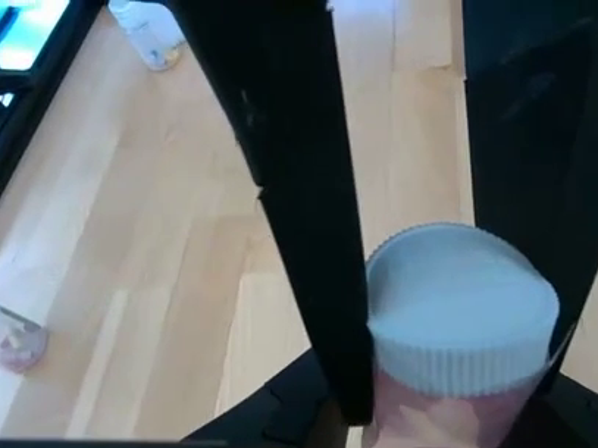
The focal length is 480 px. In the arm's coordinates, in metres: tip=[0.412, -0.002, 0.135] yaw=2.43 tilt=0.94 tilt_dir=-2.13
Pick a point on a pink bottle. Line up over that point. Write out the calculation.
Pink bottle: at (460, 295)
Spot straight below the gripper: (412, 351)
Error right in the image ≈ 0.013 m
Error up in the image ≈ -0.013 m (measured in the arm's xy plane; from this camera angle, the point appears above the landing spot)
Image right, in the arm's axes = (cos(yaw), sin(yaw)) = (cos(2.43), sin(2.43)) = (-0.757, 0.653)
Image up, in the arm's axes = (-sin(yaw), cos(yaw)) = (-0.653, -0.757)
Move = error right × image right + error up × image up = 0.013 × (-0.757, 0.653) + (-0.013) × (-0.653, -0.757) = (-0.001, 0.018) m
Goal = tip + move = (0.412, -0.002) + (-0.001, 0.018) = (0.411, 0.016) m
Distance to move = √((-0.001)² + 0.018²) = 0.018 m
Lined up to begin with (within 0.02 m)? 0.018 < 0.02, so yes
